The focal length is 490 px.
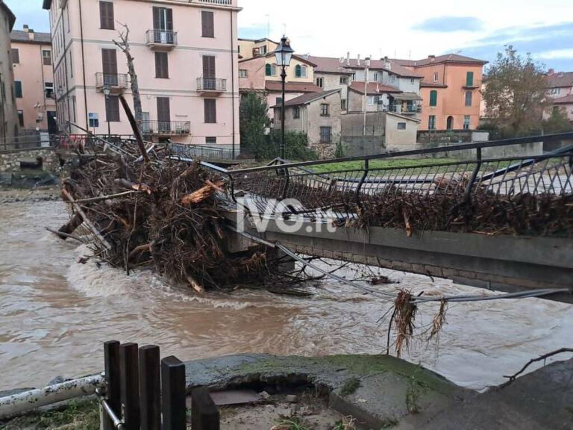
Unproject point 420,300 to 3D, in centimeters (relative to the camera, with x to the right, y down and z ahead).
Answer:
(143, 92, 523)

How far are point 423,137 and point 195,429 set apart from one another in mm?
48989

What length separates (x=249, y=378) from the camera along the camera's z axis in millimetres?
4898

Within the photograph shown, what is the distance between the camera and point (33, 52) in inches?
2169

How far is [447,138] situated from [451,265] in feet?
152

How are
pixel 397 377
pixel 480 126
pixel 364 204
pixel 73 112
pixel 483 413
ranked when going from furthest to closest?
pixel 480 126 → pixel 73 112 → pixel 364 204 → pixel 397 377 → pixel 483 413

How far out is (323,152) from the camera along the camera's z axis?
140ft

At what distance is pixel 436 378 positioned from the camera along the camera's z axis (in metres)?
4.90

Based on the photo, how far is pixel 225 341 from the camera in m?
7.72

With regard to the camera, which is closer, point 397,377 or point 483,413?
point 483,413

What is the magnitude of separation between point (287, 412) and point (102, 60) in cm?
3696

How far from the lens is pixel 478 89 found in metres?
61.1

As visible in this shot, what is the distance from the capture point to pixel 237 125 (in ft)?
132

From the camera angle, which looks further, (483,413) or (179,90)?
(179,90)

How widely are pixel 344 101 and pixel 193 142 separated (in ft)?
62.1

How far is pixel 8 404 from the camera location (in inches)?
142

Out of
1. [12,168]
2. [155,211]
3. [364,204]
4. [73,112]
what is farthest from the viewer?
[73,112]

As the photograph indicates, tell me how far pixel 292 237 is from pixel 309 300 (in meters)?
2.43

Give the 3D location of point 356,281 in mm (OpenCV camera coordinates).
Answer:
(1531, 1458, 10688)

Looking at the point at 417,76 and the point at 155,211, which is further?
the point at 417,76

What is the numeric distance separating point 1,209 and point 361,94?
36520 millimetres

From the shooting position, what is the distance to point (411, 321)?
5500 mm

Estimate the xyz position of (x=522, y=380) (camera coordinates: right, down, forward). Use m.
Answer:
(2.12, 1.49, 4.40)
